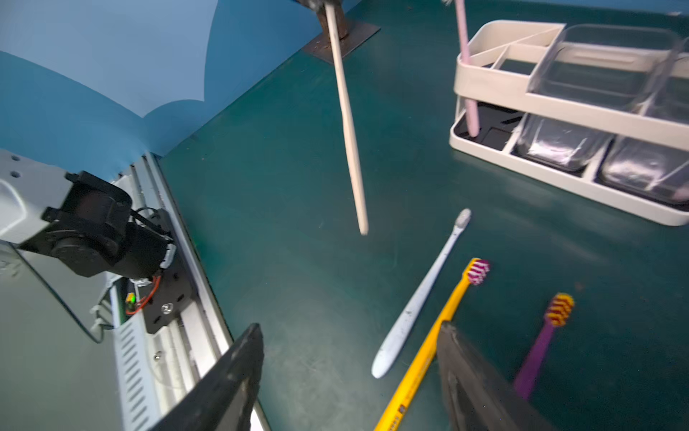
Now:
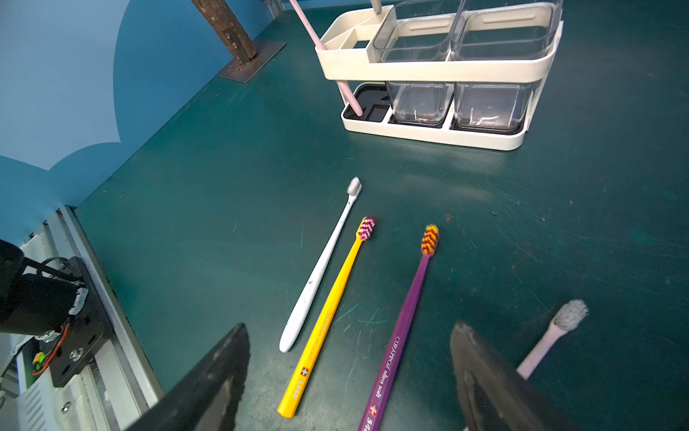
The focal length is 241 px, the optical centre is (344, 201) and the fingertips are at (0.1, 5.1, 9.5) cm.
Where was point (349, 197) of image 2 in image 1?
[454, 227]
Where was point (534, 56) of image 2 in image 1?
out of view
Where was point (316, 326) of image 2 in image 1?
[414, 363]
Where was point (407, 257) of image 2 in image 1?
[524, 318]
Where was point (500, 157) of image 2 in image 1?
[655, 231]
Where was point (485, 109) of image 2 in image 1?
[645, 168]
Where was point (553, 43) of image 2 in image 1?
out of view
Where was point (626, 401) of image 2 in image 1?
out of view
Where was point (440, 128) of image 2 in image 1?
[580, 177]
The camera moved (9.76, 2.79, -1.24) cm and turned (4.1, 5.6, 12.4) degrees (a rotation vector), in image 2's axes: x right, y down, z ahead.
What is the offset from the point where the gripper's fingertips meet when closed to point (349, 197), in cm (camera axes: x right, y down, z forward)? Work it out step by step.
Same point in image 1: (454, 227)
Lens distortion: small
Without the rotation = (454, 227) rotated by (-4.1, -5.6, -12.4) degrees = (432, 222)
Disparity in x = 432 - 349 = 83 px
Pixels from centre = 432 - 344 = 88 px
Depth = (focal length * move right - pixels from centre * move ahead) / disparity = (241 * 9.76 - 88 * (-1.24)) / 83 = (2352.16 - (-109.12)) / 83 = 2461.28 / 83 = 29.7 cm
Right of the camera = (x - centre x) * depth / focal length = (349 - 344) * 29.7 / 241 = 0.6 cm
Down from the camera = (y - centre y) * depth / focal length = (197 - 201) * 29.7 / 241 = -0.5 cm
Offset = (right, down, depth) - fingertips = (0.6, -0.5, 29.7) - (0.1, 5.1, 9.5) = (0.5, -5.6, 20.2) cm
Between the fingers? no
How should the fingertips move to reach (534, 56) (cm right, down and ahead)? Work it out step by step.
Same point in image 1: out of view, so can't triangulate
Estimated depth: about 19.6 cm
Right of the camera: about 15.4 cm
Down from the camera: about -11.0 cm
Offset = (right, down, depth) - fingertips = (15.4, -11.0, 19.6) - (0.1, 5.1, 9.5) = (15.3, -16.1, 10.1) cm
Between the fingers? no
